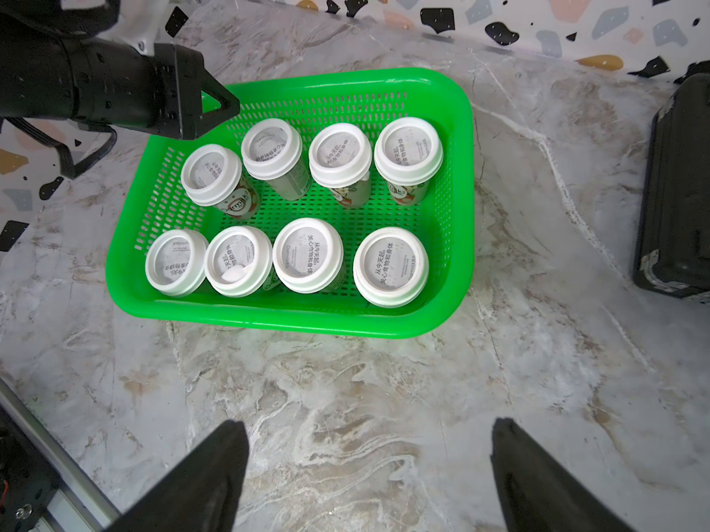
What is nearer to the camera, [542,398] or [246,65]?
[542,398]

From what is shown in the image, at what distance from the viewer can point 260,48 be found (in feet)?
1.74

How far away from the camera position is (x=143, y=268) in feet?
1.13

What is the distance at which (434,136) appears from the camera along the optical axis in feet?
0.99

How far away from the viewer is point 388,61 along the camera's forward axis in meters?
0.46

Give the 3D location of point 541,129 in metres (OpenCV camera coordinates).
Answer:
(0.237, -0.161, 0.366)

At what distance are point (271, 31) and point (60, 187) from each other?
0.45 meters

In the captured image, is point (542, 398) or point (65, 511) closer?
point (542, 398)

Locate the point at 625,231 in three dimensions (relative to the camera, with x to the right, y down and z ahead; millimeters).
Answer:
(293, -35, 308)

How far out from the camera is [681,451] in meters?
0.25

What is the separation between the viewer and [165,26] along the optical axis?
634 millimetres

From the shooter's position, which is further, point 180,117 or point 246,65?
point 246,65

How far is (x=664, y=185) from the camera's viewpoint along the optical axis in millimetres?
274

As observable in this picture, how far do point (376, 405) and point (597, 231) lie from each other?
29.9 centimetres

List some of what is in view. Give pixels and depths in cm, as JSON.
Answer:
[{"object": "bright green basket", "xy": [301, 324], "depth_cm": 25.8}]

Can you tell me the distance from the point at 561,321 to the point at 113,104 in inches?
16.99

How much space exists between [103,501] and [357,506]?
0.30 m

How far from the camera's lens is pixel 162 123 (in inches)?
10.37
